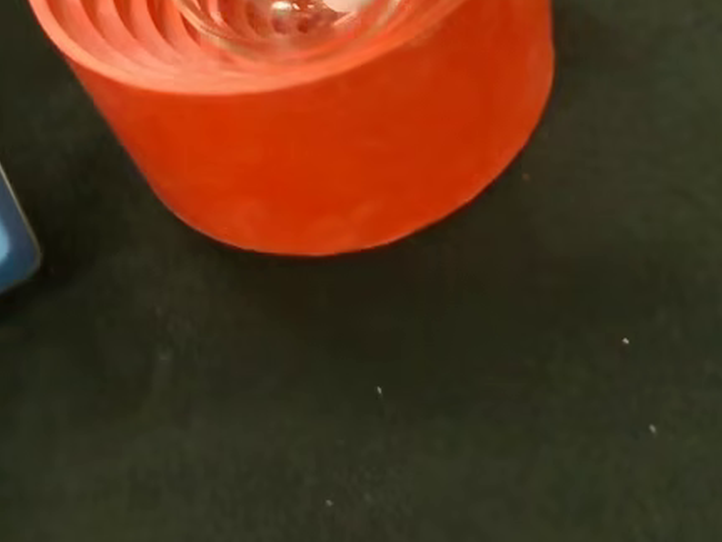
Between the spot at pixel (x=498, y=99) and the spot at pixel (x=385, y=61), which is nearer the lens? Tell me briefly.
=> The spot at pixel (x=385, y=61), it seems.
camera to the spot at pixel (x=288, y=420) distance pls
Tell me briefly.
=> The camera is 187 mm from the spot at pixel (x=288, y=420).
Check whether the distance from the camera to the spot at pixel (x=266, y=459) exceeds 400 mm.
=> no
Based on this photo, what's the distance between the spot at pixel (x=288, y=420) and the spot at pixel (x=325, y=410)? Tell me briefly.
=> Straight line: 7 mm.
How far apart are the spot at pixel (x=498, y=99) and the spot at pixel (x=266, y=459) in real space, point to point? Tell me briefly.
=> Just about 77 mm.
